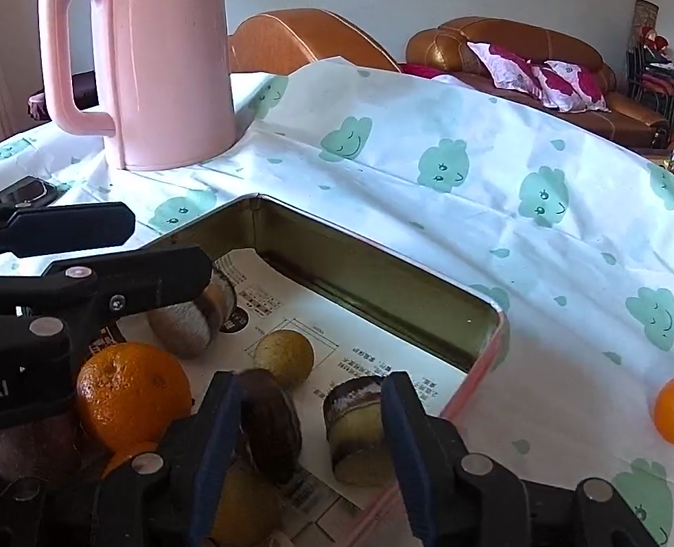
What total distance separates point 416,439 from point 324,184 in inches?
9.69

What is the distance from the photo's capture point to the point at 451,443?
8.8cm

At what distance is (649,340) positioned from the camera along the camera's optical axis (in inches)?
8.34

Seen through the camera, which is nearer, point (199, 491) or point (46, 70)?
point (199, 491)

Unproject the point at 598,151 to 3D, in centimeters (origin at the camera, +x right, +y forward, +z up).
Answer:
(23.2, 30.8, 10.6)

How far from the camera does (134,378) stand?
5.30 inches

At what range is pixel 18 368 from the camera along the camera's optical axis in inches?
2.22

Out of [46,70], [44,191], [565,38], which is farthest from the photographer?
[565,38]

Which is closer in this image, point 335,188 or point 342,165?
point 335,188

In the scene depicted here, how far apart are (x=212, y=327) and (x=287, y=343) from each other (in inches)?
1.56

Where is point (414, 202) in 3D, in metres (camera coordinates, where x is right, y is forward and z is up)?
(0.060, 0.322, 0.055)

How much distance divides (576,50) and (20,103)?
3.804m

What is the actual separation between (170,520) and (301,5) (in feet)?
8.389

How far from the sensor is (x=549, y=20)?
2654 millimetres

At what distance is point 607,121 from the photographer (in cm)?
224.9

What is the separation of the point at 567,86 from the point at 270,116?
2.666m

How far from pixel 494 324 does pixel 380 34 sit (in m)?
2.669

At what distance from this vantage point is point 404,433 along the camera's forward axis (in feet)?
0.303

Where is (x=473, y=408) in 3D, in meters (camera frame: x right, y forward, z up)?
(0.062, 0.177, -0.061)

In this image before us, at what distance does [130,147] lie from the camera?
1.133 ft

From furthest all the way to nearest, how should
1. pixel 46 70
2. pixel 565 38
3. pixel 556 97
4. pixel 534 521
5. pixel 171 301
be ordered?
1. pixel 565 38
2. pixel 556 97
3. pixel 46 70
4. pixel 171 301
5. pixel 534 521

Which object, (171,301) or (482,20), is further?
(482,20)

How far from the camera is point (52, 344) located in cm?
6.1
